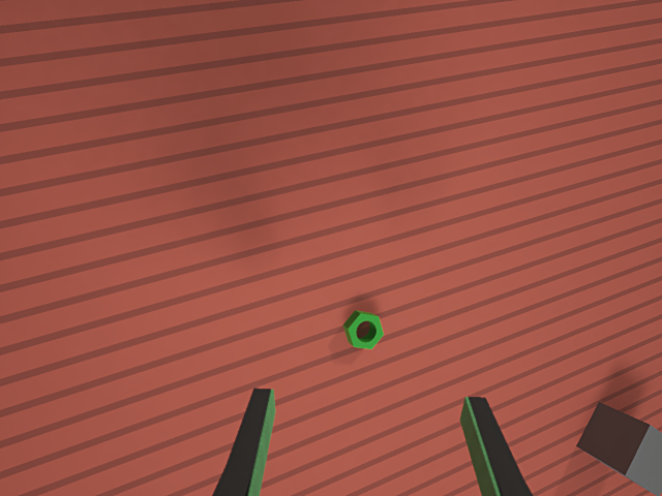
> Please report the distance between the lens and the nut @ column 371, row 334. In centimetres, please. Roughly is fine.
20 centimetres
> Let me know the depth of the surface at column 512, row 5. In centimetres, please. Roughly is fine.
22 centimetres
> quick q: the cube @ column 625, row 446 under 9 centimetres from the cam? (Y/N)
N
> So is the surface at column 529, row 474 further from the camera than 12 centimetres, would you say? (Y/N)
Y
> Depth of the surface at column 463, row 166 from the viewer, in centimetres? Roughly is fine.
21 centimetres
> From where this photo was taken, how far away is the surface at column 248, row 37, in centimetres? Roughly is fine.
18 centimetres
